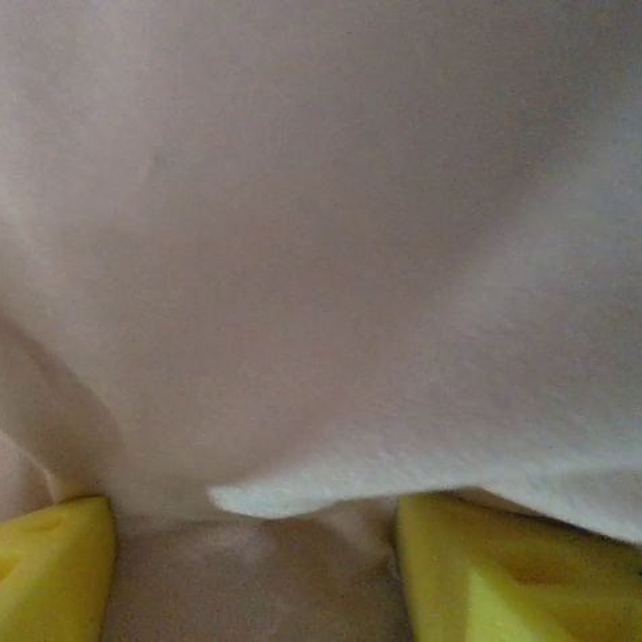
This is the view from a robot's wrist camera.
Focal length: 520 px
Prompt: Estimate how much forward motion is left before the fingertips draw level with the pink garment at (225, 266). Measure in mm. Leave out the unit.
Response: 13

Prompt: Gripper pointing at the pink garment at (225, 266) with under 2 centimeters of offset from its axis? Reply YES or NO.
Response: NO

